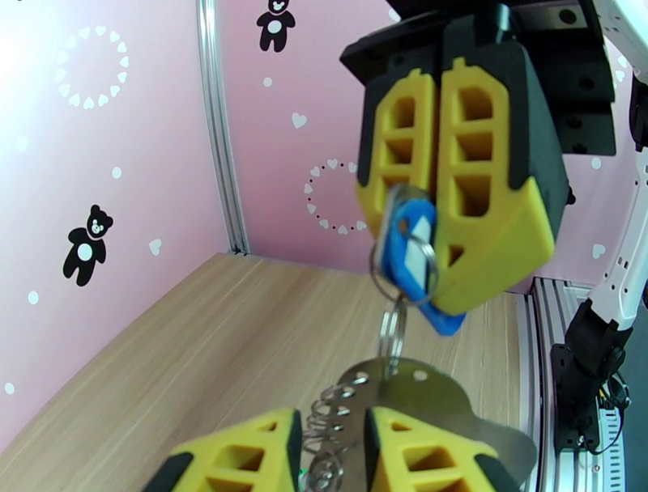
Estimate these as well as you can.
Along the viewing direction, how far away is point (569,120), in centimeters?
9.1 centimeters.
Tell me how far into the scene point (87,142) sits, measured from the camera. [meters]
0.462 meters from the camera.
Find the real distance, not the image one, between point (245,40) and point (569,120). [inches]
approx 30.3 inches
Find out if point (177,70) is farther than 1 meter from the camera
no
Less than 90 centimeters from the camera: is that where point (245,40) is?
yes
